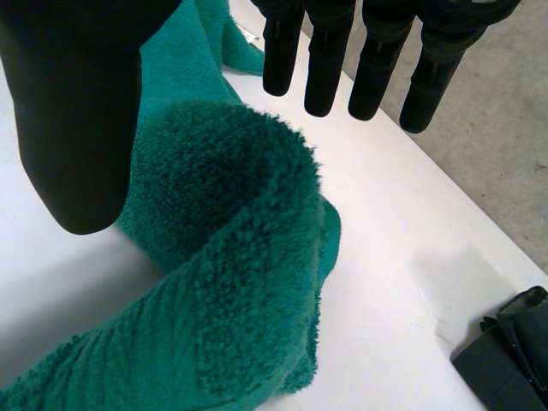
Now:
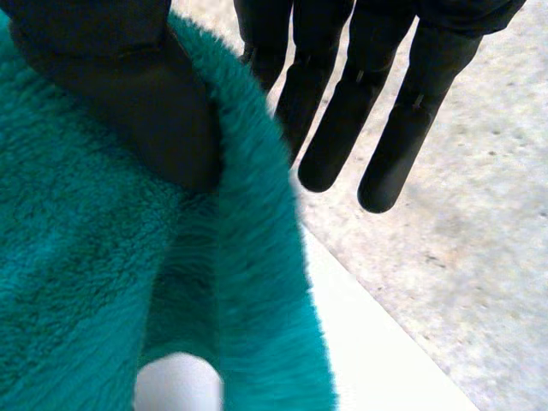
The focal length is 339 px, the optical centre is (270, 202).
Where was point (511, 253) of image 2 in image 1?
out of view
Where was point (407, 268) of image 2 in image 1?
[513, 176]
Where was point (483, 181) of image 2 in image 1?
out of view
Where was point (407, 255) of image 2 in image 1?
[515, 165]
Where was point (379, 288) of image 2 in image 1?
[483, 195]
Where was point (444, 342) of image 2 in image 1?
[543, 241]
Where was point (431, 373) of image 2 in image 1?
[527, 265]
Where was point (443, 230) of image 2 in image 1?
out of view
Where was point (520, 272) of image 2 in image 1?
out of view
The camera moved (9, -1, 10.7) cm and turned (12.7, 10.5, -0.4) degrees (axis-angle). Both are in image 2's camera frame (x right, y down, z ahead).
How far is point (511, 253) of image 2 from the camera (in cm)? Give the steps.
Same point in image 1: out of view, so can't triangulate
Depth: about 44.0 cm
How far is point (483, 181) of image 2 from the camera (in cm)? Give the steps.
Same point in image 1: out of view, so can't triangulate
Depth: about 44.6 cm
